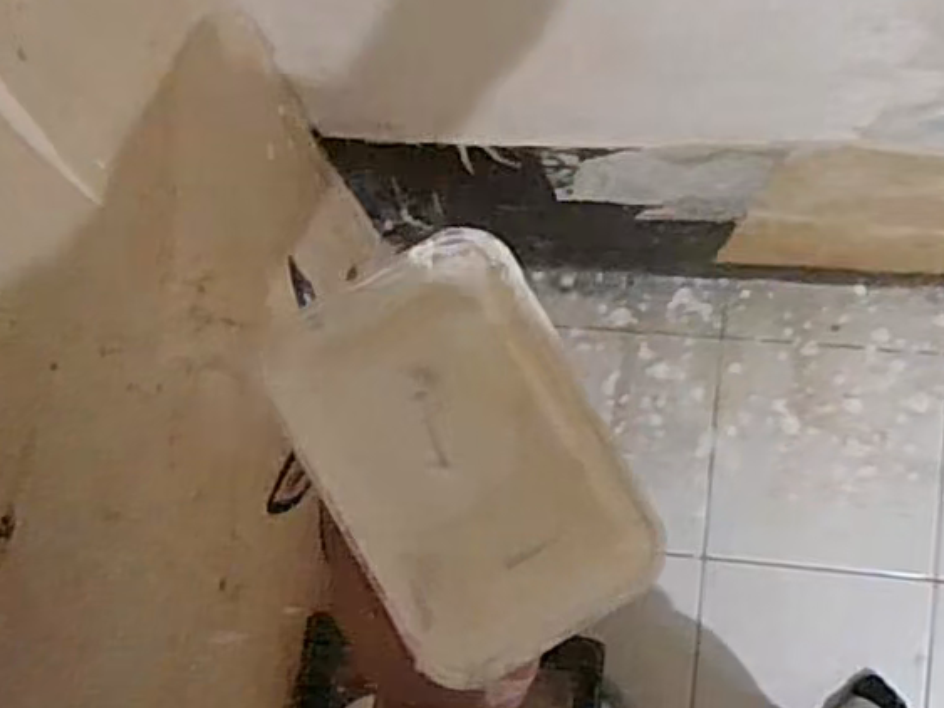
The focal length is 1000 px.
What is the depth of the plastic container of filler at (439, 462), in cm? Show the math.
Edge pixels: (366, 274), (563, 642)
Actual span ≈ 18.1 cm
Apparent span = √((563 − 366)² + (642 − 274)²) = 417 px
Distance = focal length × actual span ÷ apparent span = 1000 × 18.1 ÷ 417 = 43.4 cm
